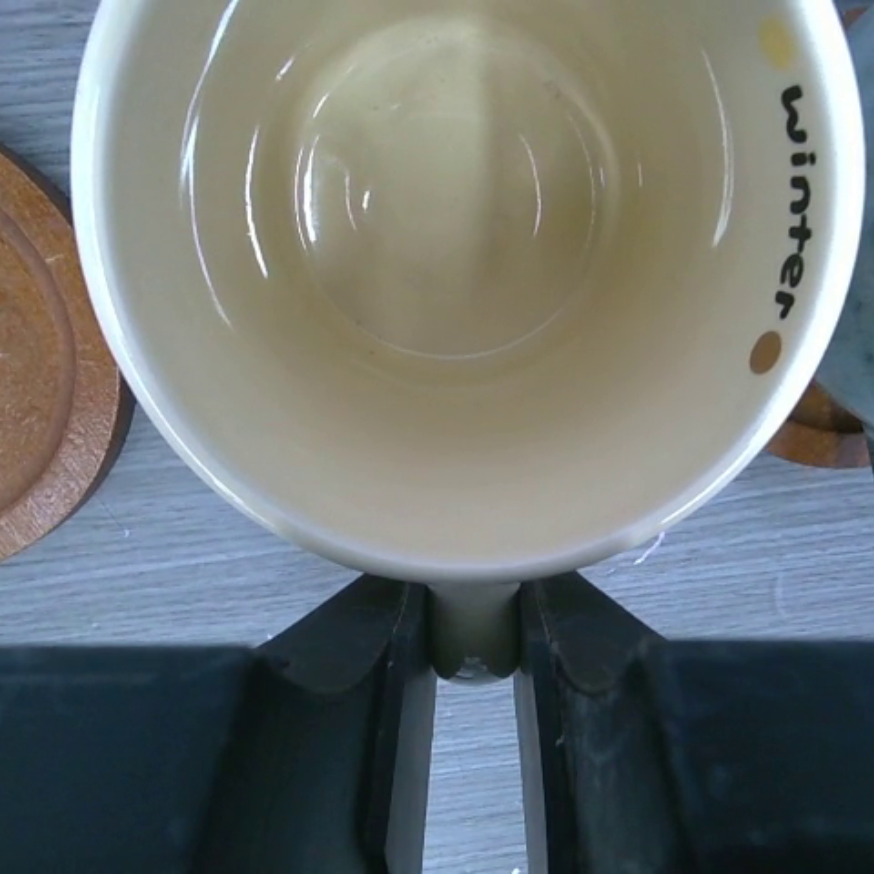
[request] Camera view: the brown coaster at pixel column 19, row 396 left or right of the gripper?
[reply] left
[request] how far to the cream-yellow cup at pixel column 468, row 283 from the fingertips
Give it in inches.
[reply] roughly 2.0 in
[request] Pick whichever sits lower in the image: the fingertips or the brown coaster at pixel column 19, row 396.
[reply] the fingertips
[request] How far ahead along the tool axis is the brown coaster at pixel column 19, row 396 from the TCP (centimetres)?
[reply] roughly 3.1 cm
